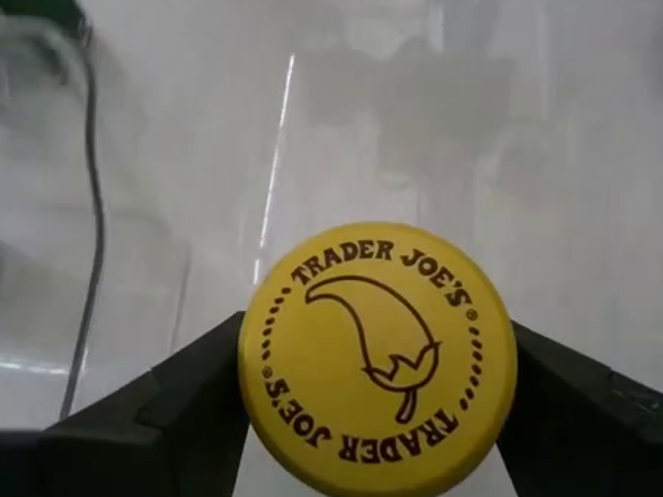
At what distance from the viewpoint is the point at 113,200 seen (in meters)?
0.233

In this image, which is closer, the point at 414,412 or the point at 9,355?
the point at 414,412

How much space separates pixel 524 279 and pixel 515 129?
7.9cm

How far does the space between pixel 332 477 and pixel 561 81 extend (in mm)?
247

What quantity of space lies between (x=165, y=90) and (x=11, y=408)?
171 millimetres

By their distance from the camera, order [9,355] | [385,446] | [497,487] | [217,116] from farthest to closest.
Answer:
[217,116]
[9,355]
[497,487]
[385,446]

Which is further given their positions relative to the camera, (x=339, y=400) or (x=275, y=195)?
(x=275, y=195)

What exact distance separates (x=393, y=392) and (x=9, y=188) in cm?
24.2

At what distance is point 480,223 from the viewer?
0.734ft

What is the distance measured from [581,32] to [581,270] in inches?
5.43

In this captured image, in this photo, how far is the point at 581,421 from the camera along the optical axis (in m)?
0.067

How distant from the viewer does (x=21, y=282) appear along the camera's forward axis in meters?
0.220

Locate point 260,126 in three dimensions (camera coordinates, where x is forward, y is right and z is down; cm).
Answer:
(24.5, -3.7, -6.3)

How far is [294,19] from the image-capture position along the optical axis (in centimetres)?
27.0

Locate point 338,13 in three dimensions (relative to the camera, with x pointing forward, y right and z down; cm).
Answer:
(27.0, 0.4, -13.4)

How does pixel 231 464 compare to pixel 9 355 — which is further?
pixel 9 355

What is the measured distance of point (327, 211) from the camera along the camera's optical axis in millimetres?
228

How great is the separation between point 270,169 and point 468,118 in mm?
104

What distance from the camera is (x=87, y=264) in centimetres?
22.2

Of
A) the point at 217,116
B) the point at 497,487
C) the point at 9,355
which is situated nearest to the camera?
the point at 497,487

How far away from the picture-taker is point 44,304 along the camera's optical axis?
0.216 metres

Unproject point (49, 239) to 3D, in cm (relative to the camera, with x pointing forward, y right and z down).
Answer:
(22.7, -13.7, -0.4)

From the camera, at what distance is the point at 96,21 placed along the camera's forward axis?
27.4cm
